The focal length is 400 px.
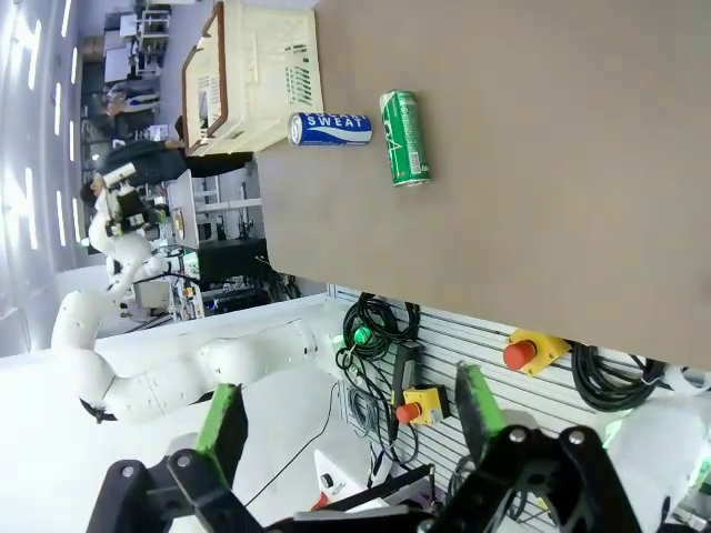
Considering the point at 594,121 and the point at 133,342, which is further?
the point at 133,342

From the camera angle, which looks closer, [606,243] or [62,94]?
[606,243]

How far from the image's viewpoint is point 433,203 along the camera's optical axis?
1.833 feet

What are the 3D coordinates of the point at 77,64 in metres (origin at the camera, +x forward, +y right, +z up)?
(4.989, -4.719, 3.533)

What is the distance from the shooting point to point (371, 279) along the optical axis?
723 millimetres

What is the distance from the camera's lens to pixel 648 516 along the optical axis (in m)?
0.284

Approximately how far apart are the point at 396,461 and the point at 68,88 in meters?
6.933

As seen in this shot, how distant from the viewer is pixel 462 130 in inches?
19.22

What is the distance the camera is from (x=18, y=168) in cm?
306.1

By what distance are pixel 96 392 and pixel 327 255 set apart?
23.74 inches

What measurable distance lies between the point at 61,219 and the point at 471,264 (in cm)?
598.3

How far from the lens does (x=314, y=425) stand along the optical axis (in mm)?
2080

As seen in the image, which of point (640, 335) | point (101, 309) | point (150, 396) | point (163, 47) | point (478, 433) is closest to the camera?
point (478, 433)

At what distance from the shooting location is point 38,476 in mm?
1239

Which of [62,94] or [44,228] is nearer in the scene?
[44,228]

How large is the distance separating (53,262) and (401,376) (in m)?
5.145

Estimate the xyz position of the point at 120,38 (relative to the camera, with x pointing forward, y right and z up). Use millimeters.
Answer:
(5301, -4090, 4093)

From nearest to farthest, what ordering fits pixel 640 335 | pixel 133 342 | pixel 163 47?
pixel 640 335 → pixel 133 342 → pixel 163 47

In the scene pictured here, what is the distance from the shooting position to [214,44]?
79.9 cm

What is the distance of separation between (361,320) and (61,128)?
6163 mm

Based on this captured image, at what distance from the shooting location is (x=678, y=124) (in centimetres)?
26.4

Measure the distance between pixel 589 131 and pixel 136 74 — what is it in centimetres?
746.9

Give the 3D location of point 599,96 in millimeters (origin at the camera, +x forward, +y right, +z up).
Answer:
(326, 247, 179)
